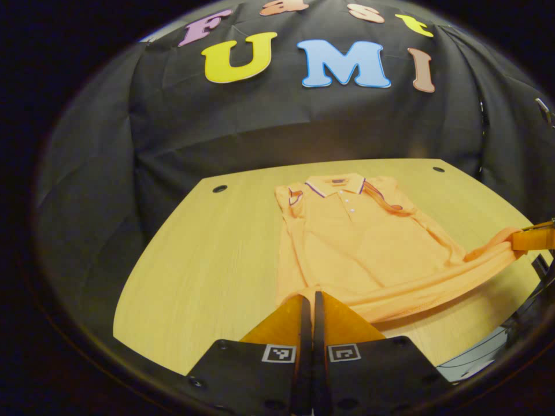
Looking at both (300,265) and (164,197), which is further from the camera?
(164,197)

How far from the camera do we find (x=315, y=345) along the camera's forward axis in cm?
6.7

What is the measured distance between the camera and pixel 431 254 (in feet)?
0.770

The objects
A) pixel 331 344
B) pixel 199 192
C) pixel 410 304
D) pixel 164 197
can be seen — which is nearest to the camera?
pixel 331 344

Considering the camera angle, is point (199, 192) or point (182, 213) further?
point (199, 192)

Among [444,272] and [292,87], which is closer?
[444,272]

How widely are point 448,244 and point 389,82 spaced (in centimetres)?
76.7

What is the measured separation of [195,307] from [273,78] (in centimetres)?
85.8

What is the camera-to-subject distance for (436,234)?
26.2 centimetres

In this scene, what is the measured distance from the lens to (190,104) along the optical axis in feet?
2.171

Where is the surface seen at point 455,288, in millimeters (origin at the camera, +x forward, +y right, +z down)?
(135, 231, 124)

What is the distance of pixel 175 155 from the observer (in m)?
0.803

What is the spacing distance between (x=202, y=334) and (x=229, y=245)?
8.61 inches

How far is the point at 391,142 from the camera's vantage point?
2.159 feet

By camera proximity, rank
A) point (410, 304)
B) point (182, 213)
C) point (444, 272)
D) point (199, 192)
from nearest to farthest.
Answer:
point (410, 304) < point (444, 272) < point (182, 213) < point (199, 192)

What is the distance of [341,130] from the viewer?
0.668 metres

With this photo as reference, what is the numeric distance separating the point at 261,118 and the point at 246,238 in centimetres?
57.5

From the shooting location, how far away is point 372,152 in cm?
70.0

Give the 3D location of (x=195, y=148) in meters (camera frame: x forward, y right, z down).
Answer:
(0.781, -0.404, -0.315)

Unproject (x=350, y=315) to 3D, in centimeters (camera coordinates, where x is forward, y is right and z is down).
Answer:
(9.5, 4.4, 8.1)

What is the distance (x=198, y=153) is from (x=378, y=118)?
82.9 cm

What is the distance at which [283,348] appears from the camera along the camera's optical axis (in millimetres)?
62

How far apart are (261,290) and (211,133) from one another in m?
0.754
